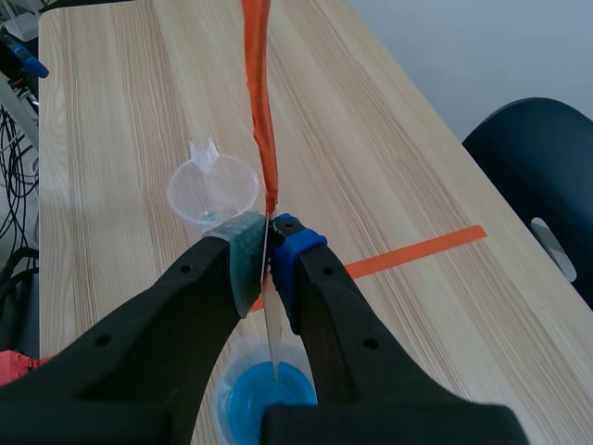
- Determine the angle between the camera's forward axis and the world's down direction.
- 32 deg
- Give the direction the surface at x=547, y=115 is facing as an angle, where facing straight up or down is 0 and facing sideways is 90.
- 42 deg
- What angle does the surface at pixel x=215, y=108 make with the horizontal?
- 0 deg
